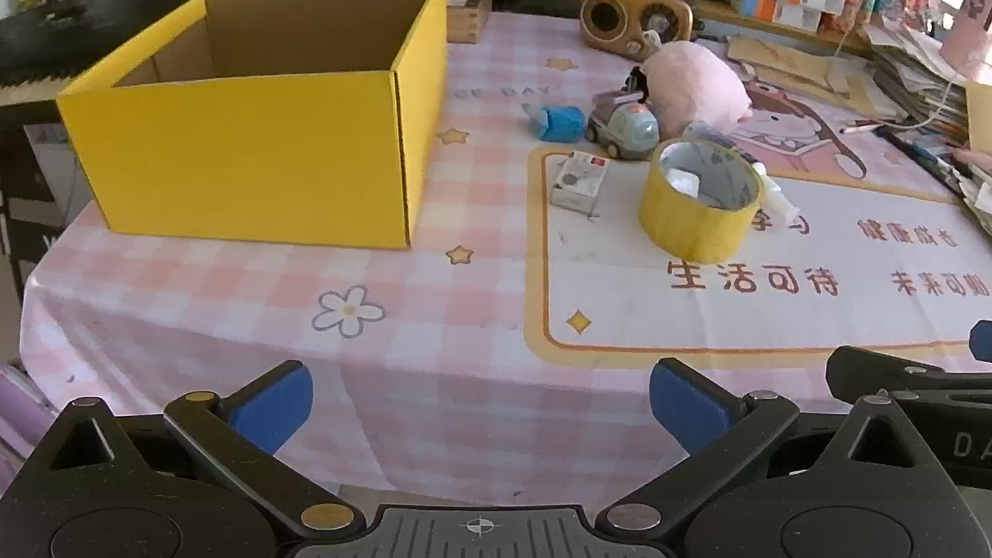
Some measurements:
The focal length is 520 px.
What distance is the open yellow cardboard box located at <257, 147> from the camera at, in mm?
Depth: 273 millimeters.
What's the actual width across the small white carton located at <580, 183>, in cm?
Looks like 3.1 centimeters.
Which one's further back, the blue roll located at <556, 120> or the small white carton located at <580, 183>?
The blue roll is deeper.
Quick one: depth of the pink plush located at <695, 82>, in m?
That's 0.386 meters.
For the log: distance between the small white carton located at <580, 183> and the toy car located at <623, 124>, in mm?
Estimated: 76 millimeters.
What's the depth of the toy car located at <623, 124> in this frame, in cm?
I'd estimate 39.4 centimeters.
